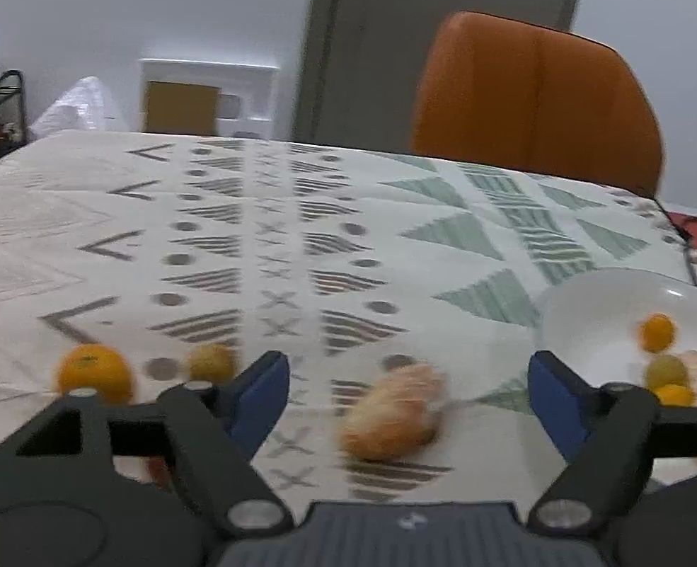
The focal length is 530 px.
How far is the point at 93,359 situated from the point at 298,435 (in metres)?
0.10

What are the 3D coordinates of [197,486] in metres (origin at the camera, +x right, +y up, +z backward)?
(-0.023, -0.030, -0.073)

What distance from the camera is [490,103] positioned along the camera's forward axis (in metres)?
0.75

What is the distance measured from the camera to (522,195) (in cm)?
51.3

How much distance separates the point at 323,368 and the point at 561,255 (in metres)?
0.24

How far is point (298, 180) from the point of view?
453 millimetres

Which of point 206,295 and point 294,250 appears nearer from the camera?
point 206,295

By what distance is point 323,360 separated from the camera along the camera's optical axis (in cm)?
28.0

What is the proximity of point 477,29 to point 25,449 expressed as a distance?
81.2 cm

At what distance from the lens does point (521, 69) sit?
0.77 m

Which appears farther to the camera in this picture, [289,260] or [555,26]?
[555,26]

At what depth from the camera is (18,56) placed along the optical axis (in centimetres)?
145.5

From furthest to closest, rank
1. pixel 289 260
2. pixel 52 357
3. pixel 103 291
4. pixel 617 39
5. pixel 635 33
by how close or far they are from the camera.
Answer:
pixel 617 39, pixel 635 33, pixel 289 260, pixel 103 291, pixel 52 357

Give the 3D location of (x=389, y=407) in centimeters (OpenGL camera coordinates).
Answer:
(1.8, -5.7, -23.9)

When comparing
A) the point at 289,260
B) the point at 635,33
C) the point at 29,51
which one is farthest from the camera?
the point at 29,51

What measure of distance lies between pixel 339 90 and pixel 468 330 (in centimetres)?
150.3

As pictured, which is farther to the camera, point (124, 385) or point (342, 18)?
point (342, 18)

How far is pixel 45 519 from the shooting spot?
5.7 cm

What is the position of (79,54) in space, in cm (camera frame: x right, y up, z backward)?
(-93.4, 73.8, -149.0)

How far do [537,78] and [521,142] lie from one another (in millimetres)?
114

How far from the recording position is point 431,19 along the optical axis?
60.74 inches

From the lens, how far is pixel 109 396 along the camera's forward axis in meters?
0.21

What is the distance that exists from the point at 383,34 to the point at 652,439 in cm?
169.8
